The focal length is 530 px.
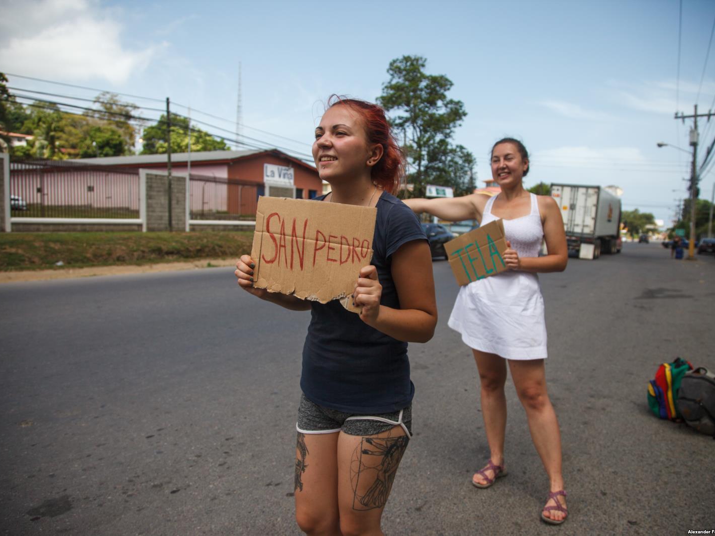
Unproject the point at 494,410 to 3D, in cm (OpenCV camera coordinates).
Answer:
(79, 82, 302)

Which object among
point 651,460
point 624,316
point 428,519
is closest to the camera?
point 428,519

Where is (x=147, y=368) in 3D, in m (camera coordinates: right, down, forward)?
(-1.93, 0.93, 4.91)

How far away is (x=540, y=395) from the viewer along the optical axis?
2.72 meters

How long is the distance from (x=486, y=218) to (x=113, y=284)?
9240 millimetres

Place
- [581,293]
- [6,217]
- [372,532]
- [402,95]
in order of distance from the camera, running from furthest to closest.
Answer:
[402,95] → [6,217] → [581,293] → [372,532]

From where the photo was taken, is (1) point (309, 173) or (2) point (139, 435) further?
(1) point (309, 173)

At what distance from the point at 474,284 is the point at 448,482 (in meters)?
1.16

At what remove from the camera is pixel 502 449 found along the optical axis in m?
3.07

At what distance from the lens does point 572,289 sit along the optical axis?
12433mm

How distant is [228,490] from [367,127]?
2117 mm

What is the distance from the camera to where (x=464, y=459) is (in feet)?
10.9

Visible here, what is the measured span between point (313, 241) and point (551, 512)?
6.47 ft

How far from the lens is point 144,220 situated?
1882 cm

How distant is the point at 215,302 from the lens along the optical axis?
28.3 feet

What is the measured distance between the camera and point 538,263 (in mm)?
2813

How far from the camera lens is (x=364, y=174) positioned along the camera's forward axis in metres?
1.81

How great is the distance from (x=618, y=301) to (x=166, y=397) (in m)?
9.45

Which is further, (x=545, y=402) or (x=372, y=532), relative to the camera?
(x=545, y=402)

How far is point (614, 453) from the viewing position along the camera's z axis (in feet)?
11.3

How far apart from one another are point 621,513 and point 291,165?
36.3 m

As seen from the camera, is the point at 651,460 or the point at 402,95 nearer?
the point at 651,460

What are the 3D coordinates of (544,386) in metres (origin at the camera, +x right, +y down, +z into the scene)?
(0.99, 0.62, 2.75)
